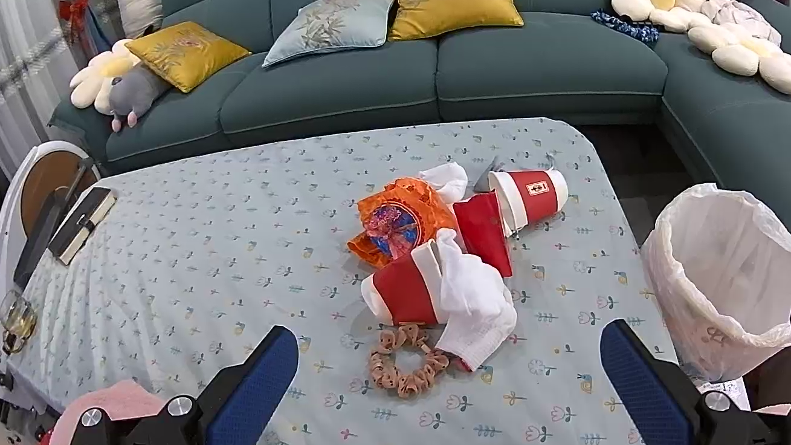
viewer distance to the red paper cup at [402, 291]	14.3in
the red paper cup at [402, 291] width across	3.1in
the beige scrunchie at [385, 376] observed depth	12.8in
